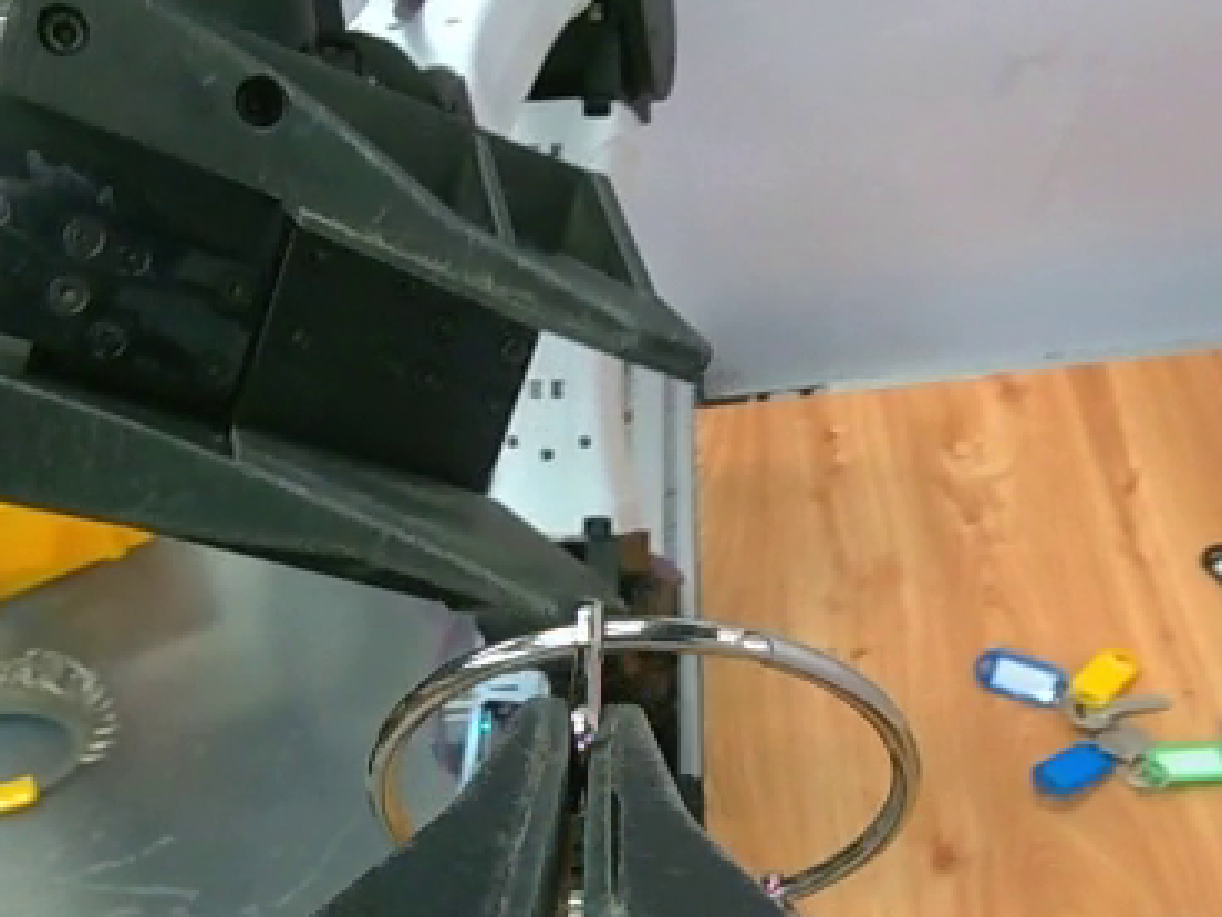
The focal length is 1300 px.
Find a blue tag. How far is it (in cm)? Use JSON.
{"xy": [1017, 676], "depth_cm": 67.9}
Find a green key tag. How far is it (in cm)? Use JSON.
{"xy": [1170, 765], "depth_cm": 62.8}
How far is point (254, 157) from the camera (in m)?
0.195
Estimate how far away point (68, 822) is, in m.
0.723
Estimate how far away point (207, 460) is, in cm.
20.2
